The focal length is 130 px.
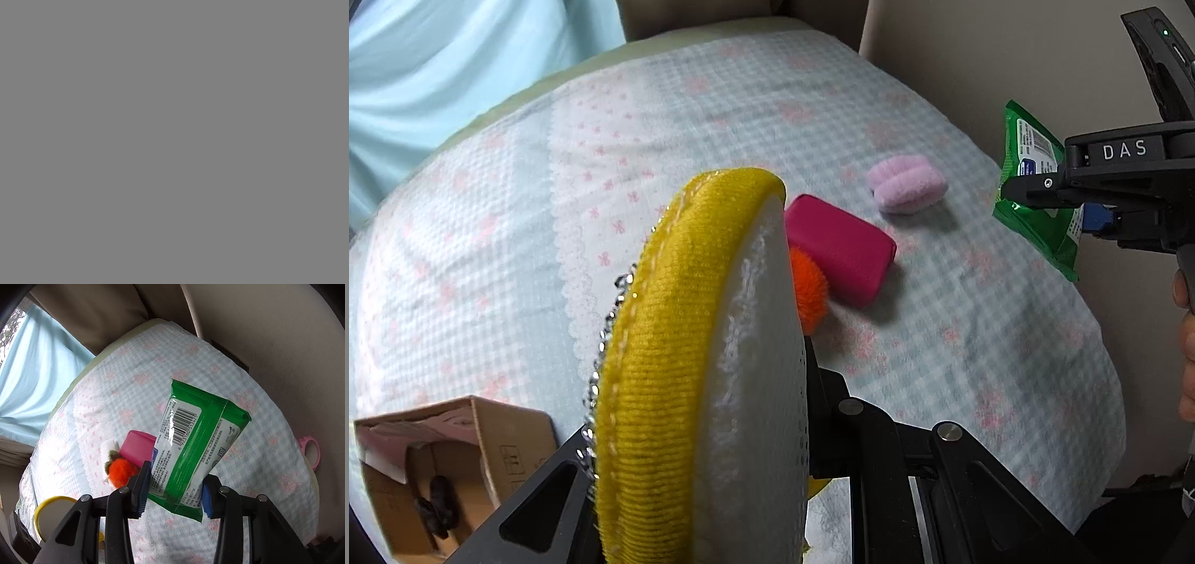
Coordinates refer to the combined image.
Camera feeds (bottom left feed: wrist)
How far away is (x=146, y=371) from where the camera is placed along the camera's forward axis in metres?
0.358

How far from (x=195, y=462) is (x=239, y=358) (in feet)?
1.792

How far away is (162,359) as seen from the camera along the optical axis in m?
0.351

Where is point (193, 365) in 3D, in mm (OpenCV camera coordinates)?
(55, -171, 311)

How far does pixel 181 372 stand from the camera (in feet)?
1.042

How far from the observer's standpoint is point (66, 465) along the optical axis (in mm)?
400

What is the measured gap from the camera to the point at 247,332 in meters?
0.302

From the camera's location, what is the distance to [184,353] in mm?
331

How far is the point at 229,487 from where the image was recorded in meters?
0.221

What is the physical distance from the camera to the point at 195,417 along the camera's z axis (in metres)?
0.090

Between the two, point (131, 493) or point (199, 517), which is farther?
point (199, 517)

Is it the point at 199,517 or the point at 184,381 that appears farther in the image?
the point at 184,381

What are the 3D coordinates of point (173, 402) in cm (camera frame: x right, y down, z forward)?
(0.1, -2.1, 9.5)

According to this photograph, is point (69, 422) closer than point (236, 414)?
No

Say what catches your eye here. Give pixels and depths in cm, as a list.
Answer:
- orange plush fruit (121,473): 24.6 cm
- checked bedspread (269,456): 20.6 cm

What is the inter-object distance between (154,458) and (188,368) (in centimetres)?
28.6

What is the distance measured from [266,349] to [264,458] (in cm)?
34.2

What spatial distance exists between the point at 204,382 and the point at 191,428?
0.236 metres
